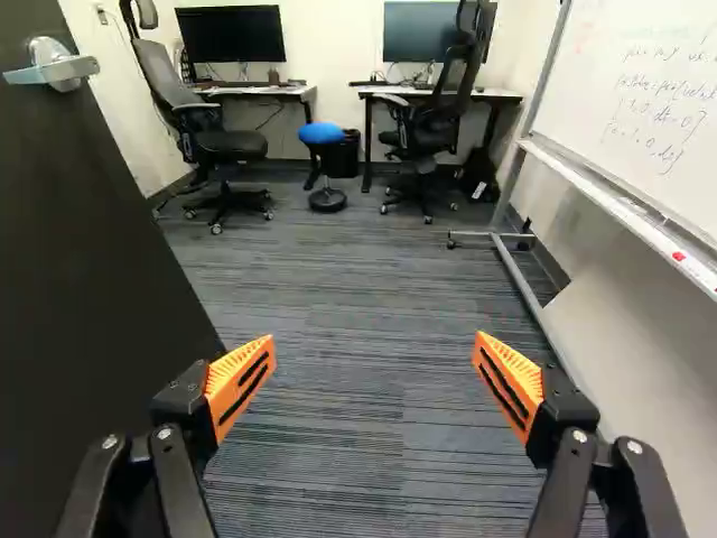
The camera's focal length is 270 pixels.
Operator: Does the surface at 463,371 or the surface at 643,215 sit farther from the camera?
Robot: The surface at 463,371
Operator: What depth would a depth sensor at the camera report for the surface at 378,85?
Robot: 2.31 m
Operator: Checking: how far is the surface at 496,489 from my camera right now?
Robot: 0.82 m
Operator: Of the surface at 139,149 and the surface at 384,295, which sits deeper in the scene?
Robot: The surface at 139,149
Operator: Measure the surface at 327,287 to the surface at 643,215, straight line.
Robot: 1.28 m
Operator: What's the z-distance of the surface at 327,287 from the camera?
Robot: 1.50 m
